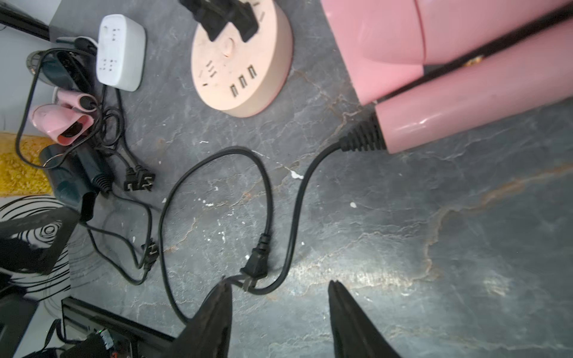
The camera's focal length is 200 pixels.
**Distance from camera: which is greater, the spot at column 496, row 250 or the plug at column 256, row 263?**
The plug at column 256, row 263

